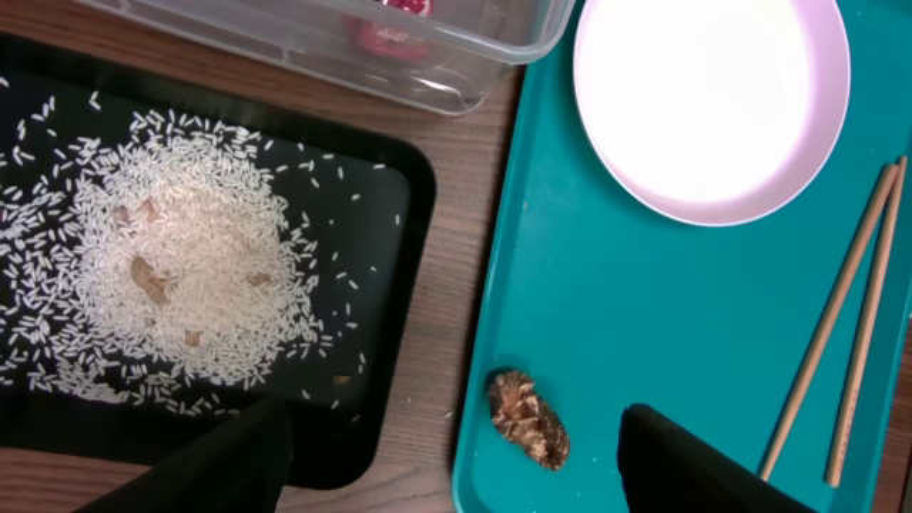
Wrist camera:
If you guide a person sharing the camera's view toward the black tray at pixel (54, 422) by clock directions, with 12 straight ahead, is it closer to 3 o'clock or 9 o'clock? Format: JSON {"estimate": "9 o'clock"}
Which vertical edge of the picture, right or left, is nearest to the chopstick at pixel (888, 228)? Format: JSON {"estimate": "right"}
